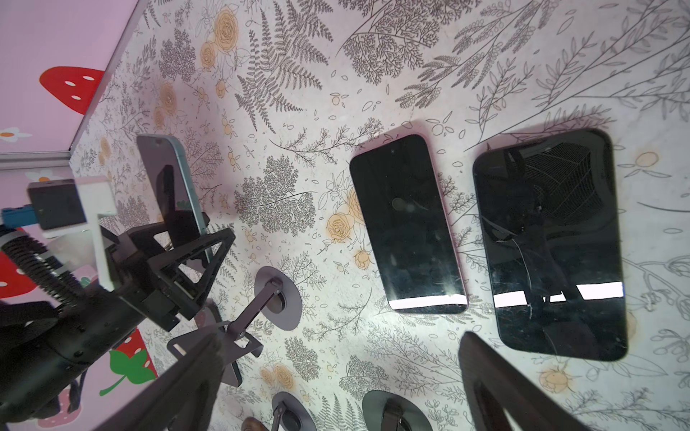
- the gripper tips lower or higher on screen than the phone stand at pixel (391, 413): Higher.
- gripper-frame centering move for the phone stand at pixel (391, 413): Right: 5.4 centimetres, down: 21.4 centimetres.
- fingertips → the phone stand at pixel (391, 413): 23.5 centimetres.
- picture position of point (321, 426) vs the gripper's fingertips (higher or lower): Lower.
